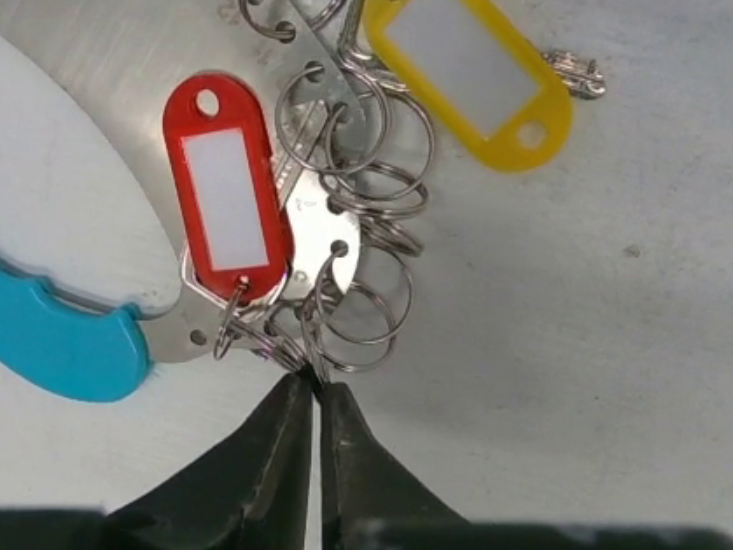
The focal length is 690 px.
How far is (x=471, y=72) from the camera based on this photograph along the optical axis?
0.139m

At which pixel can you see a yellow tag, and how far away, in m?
[469, 62], 0.139 m

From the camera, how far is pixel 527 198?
14.8cm

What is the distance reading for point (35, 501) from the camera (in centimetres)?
20.2

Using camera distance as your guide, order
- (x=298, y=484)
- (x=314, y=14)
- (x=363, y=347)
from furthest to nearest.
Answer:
(x=363, y=347) > (x=314, y=14) > (x=298, y=484)

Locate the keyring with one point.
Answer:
(340, 193)

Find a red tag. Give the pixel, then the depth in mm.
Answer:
(226, 202), 153 mm

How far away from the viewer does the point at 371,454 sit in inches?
3.88

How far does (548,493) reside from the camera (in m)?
0.171

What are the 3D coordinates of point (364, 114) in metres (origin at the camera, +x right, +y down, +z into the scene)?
(-0.001, -0.033, 0.146)

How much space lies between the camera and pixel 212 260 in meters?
0.158

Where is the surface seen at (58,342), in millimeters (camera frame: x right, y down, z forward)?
(-81, 18, 176)

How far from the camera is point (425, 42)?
13.9 cm

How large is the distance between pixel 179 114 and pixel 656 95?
0.097 m

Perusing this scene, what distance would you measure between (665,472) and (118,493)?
0.148 m

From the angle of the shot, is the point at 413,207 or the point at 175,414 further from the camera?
the point at 175,414

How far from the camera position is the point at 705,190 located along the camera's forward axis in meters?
0.142

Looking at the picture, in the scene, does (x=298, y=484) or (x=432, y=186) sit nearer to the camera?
(x=298, y=484)

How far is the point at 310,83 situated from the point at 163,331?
0.073 metres

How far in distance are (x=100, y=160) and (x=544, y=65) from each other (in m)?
0.101
